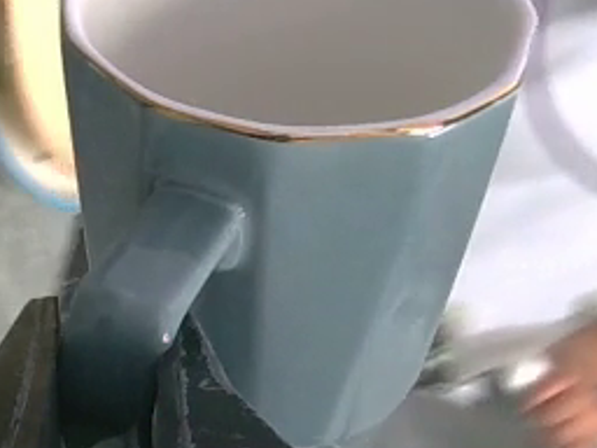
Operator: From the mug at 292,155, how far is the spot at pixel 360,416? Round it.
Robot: 7cm
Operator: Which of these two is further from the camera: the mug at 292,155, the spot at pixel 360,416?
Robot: The spot at pixel 360,416
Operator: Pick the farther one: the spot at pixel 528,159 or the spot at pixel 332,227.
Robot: The spot at pixel 528,159
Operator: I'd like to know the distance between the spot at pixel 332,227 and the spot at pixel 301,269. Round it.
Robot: 1cm
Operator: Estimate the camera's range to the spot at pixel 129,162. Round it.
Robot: 14cm
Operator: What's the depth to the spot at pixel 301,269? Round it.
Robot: 14cm
